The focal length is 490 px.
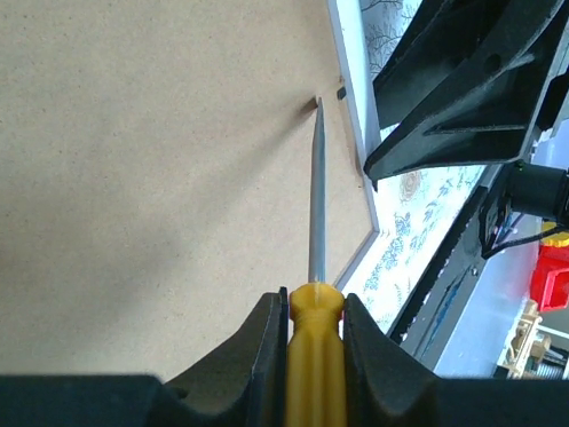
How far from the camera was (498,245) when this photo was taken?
0.577 m

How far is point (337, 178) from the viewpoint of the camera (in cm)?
24.0

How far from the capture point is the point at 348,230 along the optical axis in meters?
0.261

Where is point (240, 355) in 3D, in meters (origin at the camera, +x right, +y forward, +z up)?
(-0.008, 0.093, -0.027)

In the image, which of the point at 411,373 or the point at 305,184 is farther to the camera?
the point at 305,184

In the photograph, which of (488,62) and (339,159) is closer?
(488,62)

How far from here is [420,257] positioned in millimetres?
421

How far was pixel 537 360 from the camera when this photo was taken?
396.8 centimetres

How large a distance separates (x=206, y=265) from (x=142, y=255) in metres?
0.029

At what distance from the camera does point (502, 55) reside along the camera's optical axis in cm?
19.5

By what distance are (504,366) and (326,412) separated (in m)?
0.963

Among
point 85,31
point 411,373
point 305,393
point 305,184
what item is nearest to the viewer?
point 411,373

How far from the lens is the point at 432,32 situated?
0.231 m

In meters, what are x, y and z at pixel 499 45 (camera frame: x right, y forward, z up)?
(0.087, 0.196, 0.068)

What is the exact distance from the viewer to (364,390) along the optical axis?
0.073 meters

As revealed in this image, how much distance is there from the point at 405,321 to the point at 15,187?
375mm

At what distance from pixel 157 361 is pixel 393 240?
0.231 metres

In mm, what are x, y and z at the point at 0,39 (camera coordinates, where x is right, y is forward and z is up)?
(-61, 112, 37)

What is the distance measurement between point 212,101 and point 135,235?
4.9 cm

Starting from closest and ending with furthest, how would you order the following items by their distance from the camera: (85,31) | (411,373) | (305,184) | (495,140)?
1. (411,373)
2. (85,31)
3. (305,184)
4. (495,140)

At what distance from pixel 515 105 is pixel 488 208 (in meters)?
0.341

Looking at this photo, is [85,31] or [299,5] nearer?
[85,31]

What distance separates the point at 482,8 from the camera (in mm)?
225
